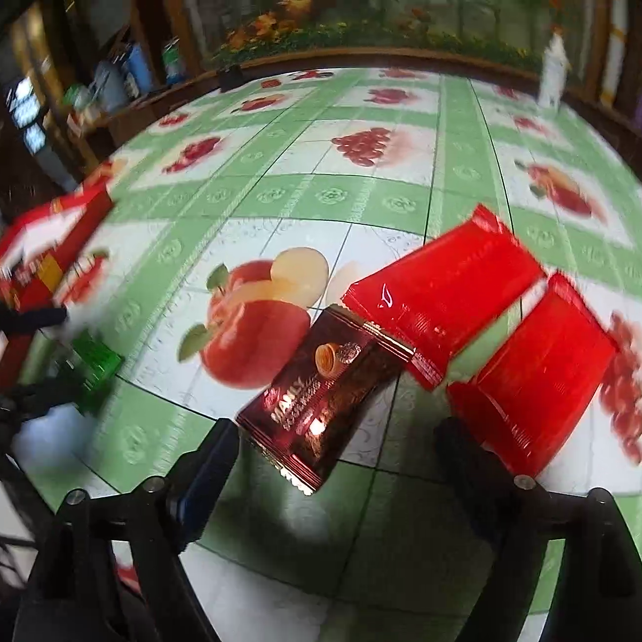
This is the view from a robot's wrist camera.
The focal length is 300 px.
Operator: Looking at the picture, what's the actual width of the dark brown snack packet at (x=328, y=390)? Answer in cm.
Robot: ~3.9 centimeters
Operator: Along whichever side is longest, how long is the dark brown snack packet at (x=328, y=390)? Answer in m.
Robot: ~0.073 meters
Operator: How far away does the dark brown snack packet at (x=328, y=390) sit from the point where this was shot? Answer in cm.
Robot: ~12.0 centimeters
